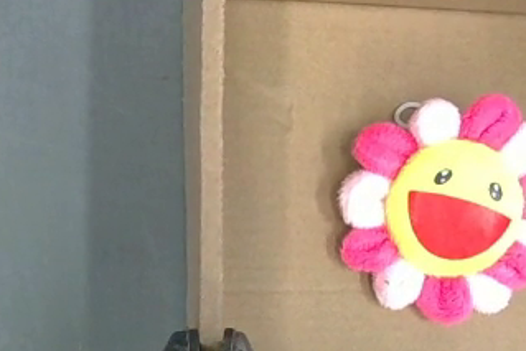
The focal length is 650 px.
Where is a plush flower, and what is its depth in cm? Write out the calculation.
Location: (450, 203)
Opposite edges: (446, 100), (459, 321)
Apparent span = √((459 - 446)² + (321 - 100)²) = 221 px
Real span ≈ 6.5 cm
Depth = focal length × real span / apparent span = 650 × 6.5 / 221 = 19.1 cm
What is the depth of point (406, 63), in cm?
20.1
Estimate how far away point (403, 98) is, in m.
0.201
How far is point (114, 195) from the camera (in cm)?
19.3
